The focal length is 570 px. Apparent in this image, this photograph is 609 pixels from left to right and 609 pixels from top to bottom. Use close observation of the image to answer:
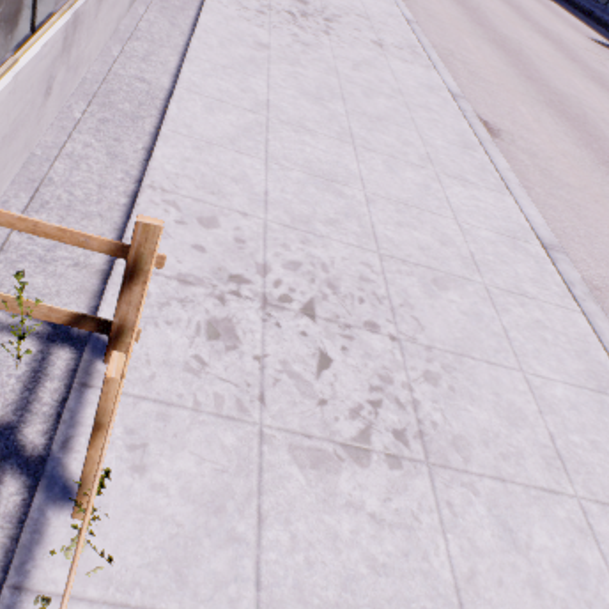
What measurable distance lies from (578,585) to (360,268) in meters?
3.06

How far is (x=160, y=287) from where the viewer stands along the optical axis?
4388 millimetres

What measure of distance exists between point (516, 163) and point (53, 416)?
948 cm

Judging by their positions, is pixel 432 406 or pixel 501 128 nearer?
pixel 432 406

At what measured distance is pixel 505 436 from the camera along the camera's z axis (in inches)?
185

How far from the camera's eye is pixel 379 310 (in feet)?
17.4

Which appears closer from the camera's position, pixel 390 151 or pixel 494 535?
pixel 494 535

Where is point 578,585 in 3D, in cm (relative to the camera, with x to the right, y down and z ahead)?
(174, 182, 391)

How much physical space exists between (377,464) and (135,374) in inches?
69.5

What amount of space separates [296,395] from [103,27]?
5745mm

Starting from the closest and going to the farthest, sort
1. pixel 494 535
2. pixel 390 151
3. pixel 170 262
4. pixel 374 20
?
1. pixel 494 535
2. pixel 170 262
3. pixel 390 151
4. pixel 374 20

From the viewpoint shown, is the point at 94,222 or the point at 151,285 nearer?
the point at 151,285

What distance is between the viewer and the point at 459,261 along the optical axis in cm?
655

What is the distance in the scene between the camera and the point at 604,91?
61.5 ft

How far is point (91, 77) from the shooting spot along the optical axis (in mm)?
6695

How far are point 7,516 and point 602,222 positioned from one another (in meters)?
9.88

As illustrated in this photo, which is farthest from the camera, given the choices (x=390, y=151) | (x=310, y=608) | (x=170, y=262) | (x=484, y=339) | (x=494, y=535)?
(x=390, y=151)

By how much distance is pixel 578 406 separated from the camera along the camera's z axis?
5377mm

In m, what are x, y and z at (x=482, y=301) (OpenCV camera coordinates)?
(1.79, -0.03, 6.09)

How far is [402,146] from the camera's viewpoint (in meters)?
8.49

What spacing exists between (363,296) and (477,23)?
18213mm

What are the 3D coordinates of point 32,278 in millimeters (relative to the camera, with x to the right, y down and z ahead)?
(-2090, -201, 4128)

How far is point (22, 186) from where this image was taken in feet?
15.6
